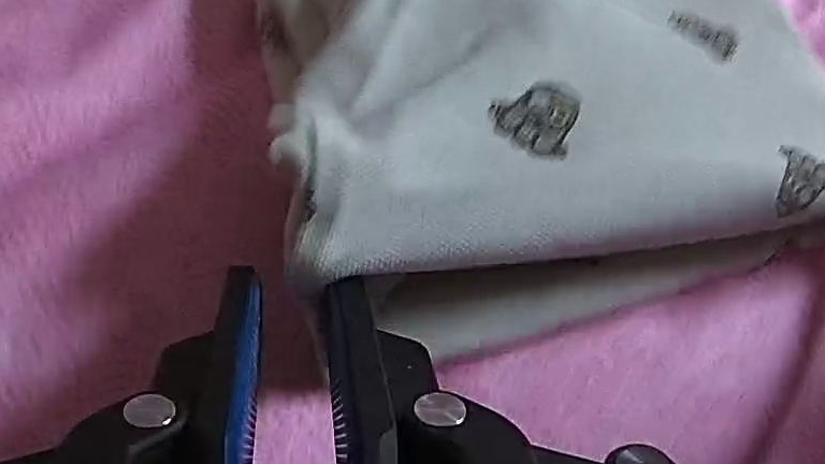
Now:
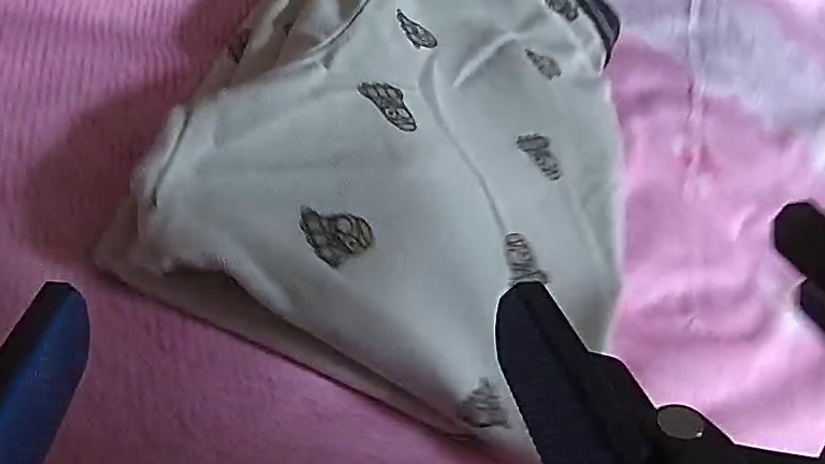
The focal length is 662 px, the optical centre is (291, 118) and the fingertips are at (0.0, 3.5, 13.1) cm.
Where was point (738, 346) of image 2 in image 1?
out of view
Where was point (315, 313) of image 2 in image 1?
[581, 223]
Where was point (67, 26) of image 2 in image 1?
[78, 150]
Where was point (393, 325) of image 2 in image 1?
[666, 168]
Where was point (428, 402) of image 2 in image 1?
[743, 232]
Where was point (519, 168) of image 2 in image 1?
out of view
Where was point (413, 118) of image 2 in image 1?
out of view
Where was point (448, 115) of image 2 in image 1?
out of view
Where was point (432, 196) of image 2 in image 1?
[582, 21]
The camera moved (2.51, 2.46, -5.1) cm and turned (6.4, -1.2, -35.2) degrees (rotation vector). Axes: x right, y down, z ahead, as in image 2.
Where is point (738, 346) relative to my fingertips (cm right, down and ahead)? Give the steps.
In image 1: out of view, so can't triangulate
Estimated depth ≈ 25.6 cm
Right of the camera ≈ 22.0 cm
Down from the camera ≈ 11.2 cm
From the fingertips = (right, down, depth) − fingertips = (22.0, 11.2, 25.6) − (0.0, 3.5, 13.1) = (22.0, 7.7, 12.5) cm
Between the fingers? no
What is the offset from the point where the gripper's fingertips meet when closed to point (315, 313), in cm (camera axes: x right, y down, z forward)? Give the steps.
In image 1: (581, 223)
Lens distortion: too large to triangulate
Estimated depth ≈ 17.0 cm
Right of the camera ≈ 0.6 cm
Down from the camera ≈ 5.2 cm
From the fingertips = (right, down, depth) − fingertips = (0.6, 5.2, 17.0) − (0.0, 3.5, 13.1) = (0.6, 1.7, 3.9) cm
Between the fingers? no
